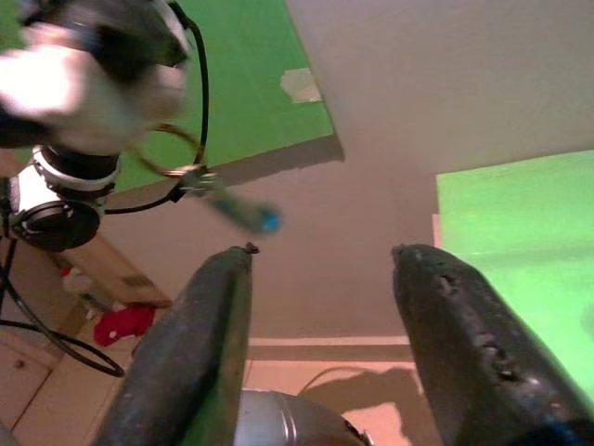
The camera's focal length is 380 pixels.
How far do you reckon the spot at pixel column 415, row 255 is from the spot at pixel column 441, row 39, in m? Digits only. 0.423
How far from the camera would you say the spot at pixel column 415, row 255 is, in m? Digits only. 0.090
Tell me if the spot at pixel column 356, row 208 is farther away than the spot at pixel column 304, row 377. no
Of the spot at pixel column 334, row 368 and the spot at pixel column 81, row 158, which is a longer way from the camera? spot at pixel column 334, row 368
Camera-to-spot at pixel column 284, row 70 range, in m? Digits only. 0.476
